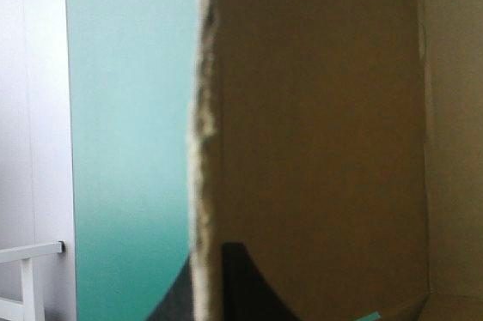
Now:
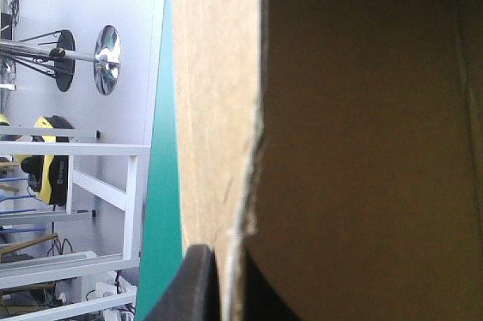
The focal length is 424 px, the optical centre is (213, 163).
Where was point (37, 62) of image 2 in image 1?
out of view
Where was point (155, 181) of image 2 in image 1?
[87, 277]
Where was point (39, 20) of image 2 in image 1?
out of view
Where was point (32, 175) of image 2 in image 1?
out of view
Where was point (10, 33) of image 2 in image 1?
out of view
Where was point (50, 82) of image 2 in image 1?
out of view
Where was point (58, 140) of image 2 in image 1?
out of view
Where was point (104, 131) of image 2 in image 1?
out of view
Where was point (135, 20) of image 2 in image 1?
[8, 115]
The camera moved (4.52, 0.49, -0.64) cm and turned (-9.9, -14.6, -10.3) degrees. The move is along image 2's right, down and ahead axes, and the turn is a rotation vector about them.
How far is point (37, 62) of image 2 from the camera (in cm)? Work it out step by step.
In image 1: out of view, so can't triangulate
Estimated depth ≈ 360.4 cm
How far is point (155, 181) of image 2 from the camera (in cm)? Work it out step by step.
In image 1: (87, 277)
Lens distortion: small
Without the rotation = (87, 277) rotated by (9.9, 14.6, 10.3) degrees = (190, 185)
Parallax in x = 190 − 155 = 35 px
Pixels from centre = 190 − 213 = -23 px
Depth = (focal length × move right − pixels from centre × move ahead) ÷ parallax = (424 × 4.52 − (-23) × (-0.64)) ÷ 35 = (1916.48 − 14.72) ÷ 35 = 1901.76 ÷ 35 = 54.3 cm
